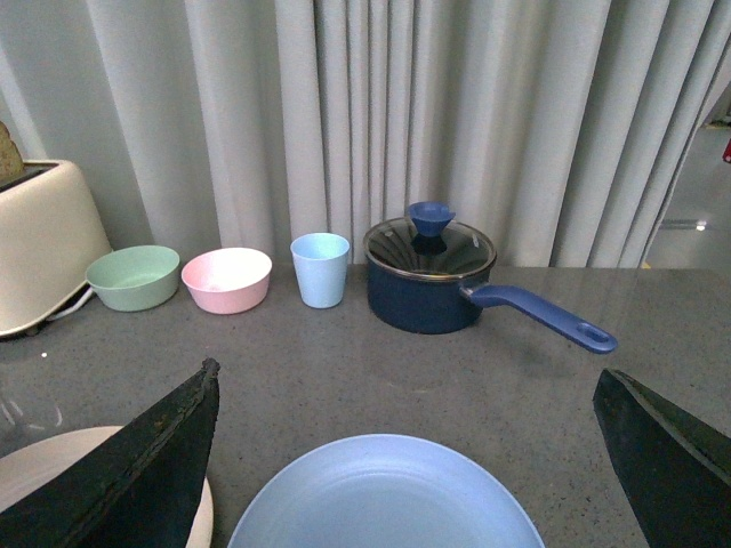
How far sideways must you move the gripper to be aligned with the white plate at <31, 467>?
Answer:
That's 11.2 in to the left.
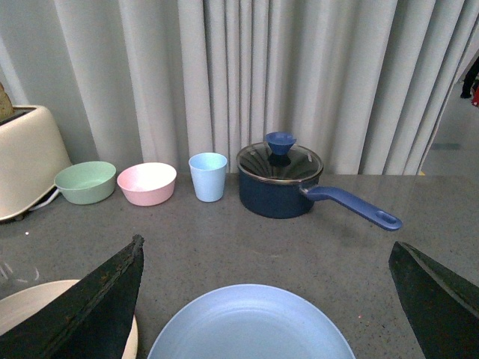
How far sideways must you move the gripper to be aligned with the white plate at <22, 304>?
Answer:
That's 11.1 in to the left.
